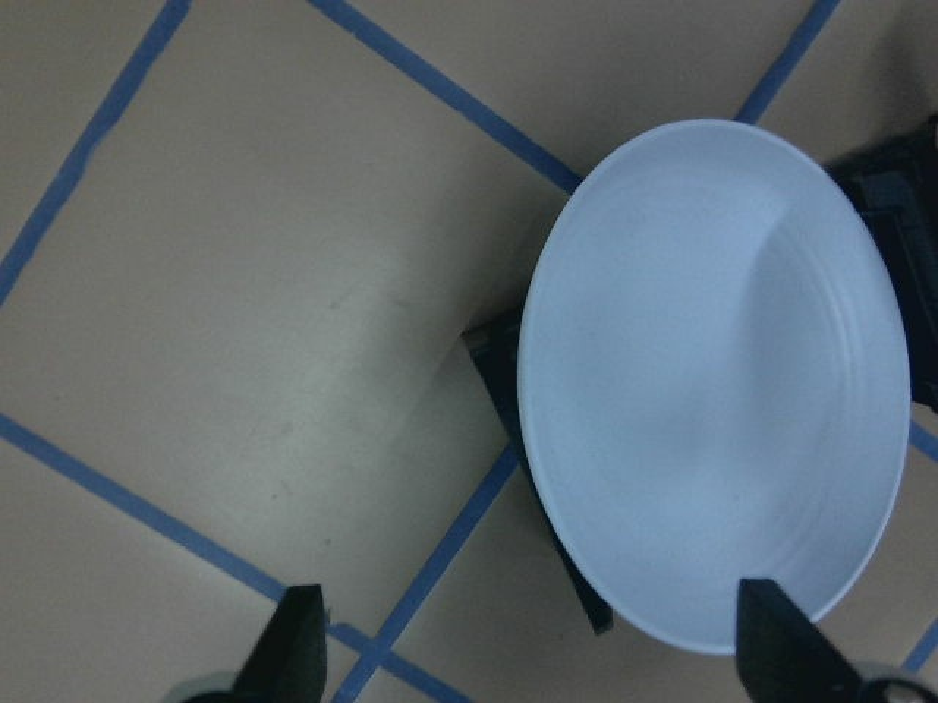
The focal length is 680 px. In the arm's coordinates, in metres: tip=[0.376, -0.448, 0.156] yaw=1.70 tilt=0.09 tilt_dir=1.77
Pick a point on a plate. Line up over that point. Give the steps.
Plate: at (714, 362)
Spot straight below the gripper: (470, 442)
Gap right in the picture ≈ 0.108 m
Gap up in the picture ≈ 0.038 m
Picture right, in the arm's axes = (cos(yaw), sin(yaw)) = (cos(1.70), sin(1.70)) = (-0.129, 0.992)
Picture up, in the arm's axes = (-sin(yaw), cos(yaw)) = (-0.992, -0.129)
Move = gap right * picture right + gap up * picture up = 0.108 * (-0.129, 0.992) + 0.038 * (-0.992, -0.129) = (-0.052, 0.102) m
Target = tip + move = (0.376, -0.448) + (-0.052, 0.102) = (0.324, -0.346) m
Length of the move = sqrt((-0.052)^2 + 0.102^2) = 0.114 m
Lined up already (within 0.02 m)? 0.114 >= 0.02, so no
